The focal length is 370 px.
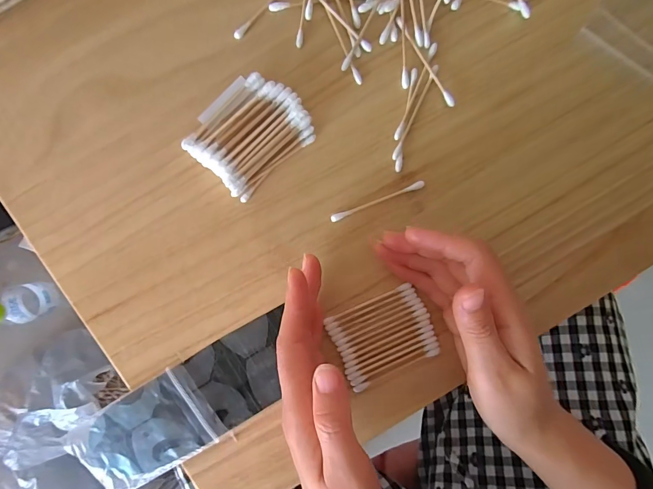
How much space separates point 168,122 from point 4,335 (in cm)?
84.3

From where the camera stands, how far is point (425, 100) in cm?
26.5

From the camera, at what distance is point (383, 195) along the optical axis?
269 mm

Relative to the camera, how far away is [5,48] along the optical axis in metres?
0.243

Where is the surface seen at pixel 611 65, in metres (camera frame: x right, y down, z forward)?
(0.210, -0.133, 0.282)

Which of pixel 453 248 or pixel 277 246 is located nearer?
pixel 453 248

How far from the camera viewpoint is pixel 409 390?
0.926 feet

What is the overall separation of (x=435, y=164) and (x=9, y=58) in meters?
0.301

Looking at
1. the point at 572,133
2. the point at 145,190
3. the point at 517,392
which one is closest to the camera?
the point at 517,392

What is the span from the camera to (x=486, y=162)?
0.280 metres

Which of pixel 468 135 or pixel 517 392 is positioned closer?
pixel 517 392

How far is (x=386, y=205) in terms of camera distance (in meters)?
0.271

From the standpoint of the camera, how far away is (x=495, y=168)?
0.281 meters

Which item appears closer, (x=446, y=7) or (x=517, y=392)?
(x=517, y=392)

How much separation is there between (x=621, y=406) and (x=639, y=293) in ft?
3.664

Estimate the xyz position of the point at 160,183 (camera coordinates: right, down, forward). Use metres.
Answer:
(-0.118, -0.043, 0.259)

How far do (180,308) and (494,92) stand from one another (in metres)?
0.277

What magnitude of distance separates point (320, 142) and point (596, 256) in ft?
0.747

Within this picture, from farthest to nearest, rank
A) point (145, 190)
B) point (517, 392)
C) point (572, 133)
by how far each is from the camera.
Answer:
point (572, 133)
point (145, 190)
point (517, 392)

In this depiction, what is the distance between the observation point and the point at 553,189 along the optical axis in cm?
28.6

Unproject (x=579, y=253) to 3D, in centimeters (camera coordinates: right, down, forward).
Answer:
(19.3, 0.7, 28.9)

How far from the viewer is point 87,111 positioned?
251 mm

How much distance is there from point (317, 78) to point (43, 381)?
0.670 metres
